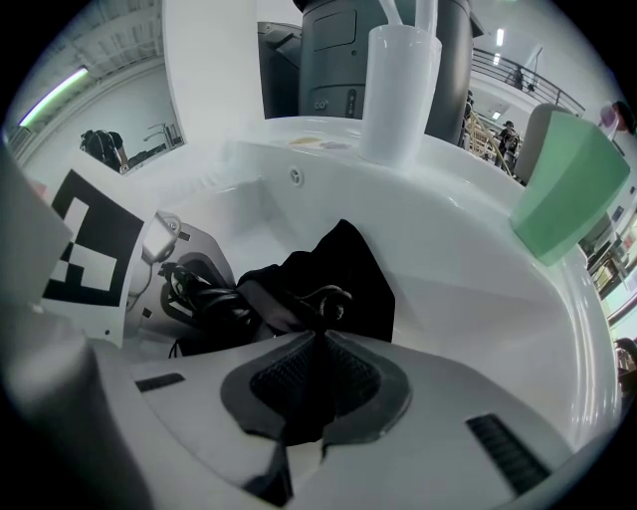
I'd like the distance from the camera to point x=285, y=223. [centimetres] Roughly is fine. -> Around 24 centimetres
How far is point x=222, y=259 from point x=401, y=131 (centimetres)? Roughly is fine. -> Around 21 centimetres
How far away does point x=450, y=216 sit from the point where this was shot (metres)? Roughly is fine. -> Around 0.08 metres
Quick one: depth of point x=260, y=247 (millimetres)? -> Around 243 millimetres
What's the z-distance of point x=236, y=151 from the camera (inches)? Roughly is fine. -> Around 10 inches
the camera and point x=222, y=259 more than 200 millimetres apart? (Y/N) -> N
